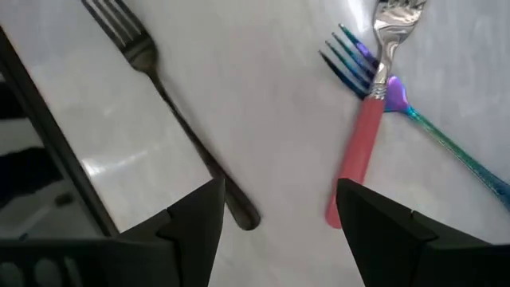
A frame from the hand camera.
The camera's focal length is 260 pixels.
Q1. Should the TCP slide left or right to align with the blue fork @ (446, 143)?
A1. right

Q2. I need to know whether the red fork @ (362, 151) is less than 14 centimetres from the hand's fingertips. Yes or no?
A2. Yes.

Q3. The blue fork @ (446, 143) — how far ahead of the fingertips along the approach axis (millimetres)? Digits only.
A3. 68

